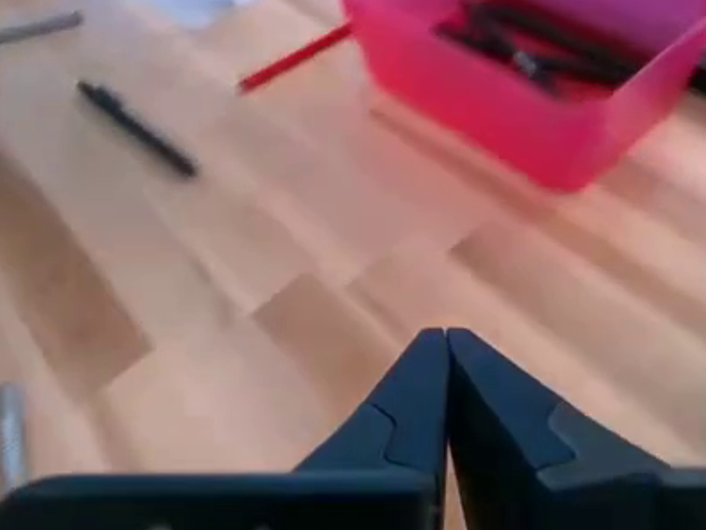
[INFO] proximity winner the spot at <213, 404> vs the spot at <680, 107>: the spot at <213, 404>
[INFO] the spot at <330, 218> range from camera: 31.8cm
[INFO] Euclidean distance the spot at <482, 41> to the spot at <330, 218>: 16.5cm
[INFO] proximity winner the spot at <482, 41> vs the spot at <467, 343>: the spot at <467, 343>
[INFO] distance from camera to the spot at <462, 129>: 32.9cm
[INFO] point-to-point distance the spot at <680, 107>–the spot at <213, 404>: 30.2cm
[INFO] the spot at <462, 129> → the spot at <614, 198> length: 9.3cm
